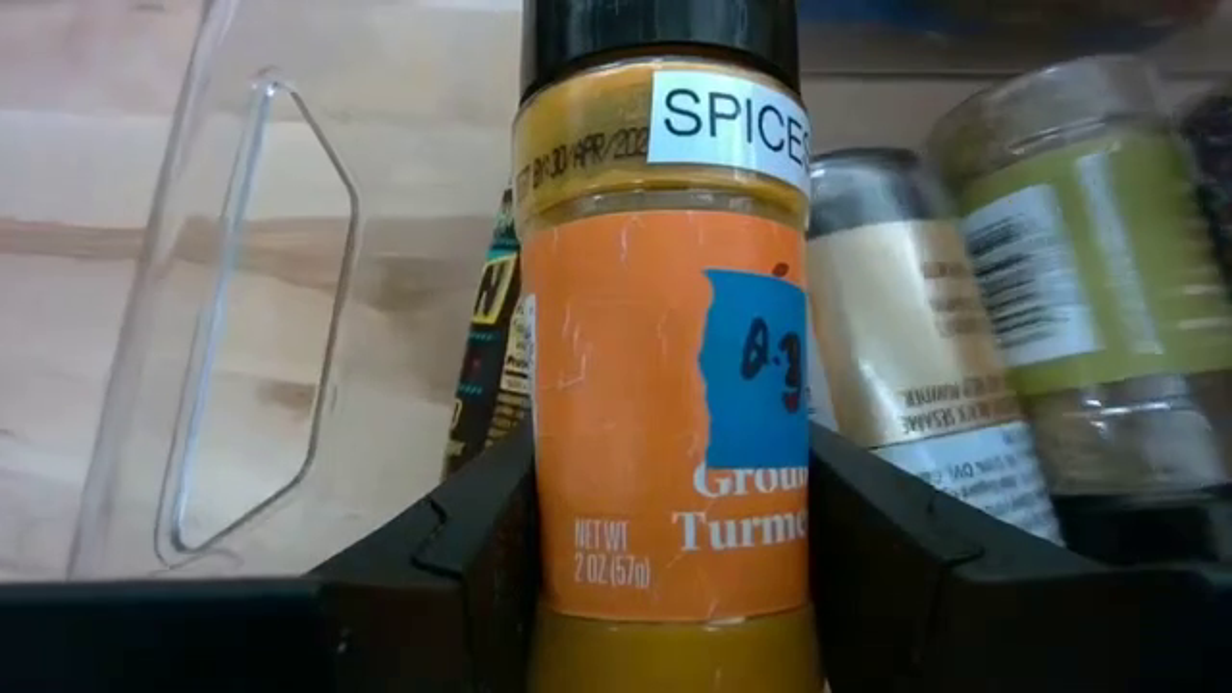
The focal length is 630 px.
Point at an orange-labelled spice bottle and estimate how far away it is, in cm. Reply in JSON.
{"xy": [663, 366], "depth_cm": 7.5}
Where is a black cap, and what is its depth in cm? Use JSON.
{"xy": [661, 35], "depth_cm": 8.2}
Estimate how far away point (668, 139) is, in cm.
7.9
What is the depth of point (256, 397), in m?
0.201
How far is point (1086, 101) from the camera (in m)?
0.122
